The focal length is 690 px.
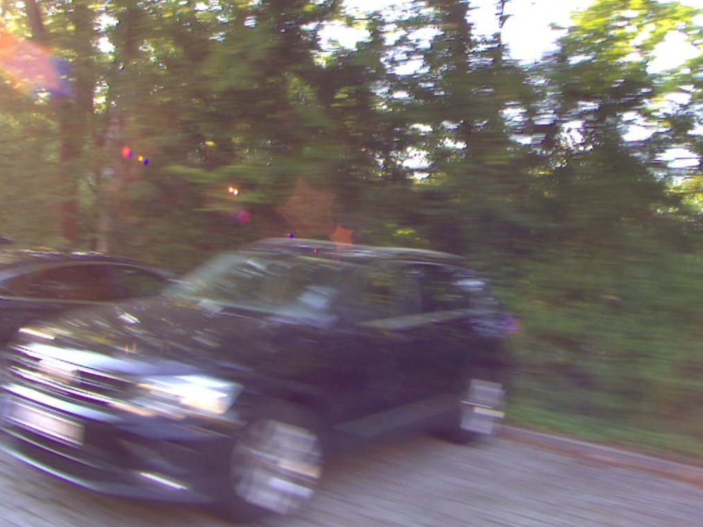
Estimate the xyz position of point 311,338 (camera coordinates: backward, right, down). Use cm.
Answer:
(-400, -23, 42)

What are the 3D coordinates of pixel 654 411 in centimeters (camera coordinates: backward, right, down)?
(-644, 293, 138)

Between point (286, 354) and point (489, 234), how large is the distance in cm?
555

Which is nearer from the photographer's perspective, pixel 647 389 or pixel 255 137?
pixel 647 389

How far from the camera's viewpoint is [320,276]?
4.69 meters

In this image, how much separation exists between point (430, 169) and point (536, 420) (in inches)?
224

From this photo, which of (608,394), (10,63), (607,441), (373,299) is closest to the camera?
(373,299)

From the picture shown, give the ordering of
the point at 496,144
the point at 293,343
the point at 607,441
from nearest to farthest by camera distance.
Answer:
1. the point at 293,343
2. the point at 607,441
3. the point at 496,144

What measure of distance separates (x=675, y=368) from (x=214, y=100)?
662cm

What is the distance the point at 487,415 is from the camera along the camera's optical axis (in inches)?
241

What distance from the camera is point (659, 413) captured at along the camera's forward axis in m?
6.41

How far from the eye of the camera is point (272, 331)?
13.0ft

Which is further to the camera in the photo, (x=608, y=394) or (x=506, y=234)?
(x=506, y=234)

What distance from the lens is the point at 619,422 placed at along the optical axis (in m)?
6.49

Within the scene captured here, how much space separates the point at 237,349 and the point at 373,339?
1.24 m

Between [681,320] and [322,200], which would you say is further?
[322,200]

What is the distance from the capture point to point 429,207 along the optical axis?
10096 millimetres

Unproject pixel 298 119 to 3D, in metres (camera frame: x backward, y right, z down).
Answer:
(-10.73, -0.80, -2.13)

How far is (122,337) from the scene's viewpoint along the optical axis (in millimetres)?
3642

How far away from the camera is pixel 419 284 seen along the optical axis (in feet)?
17.3

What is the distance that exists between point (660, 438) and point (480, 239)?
3588 mm

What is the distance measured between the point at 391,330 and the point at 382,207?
493cm

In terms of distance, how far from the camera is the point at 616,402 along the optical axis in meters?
6.64
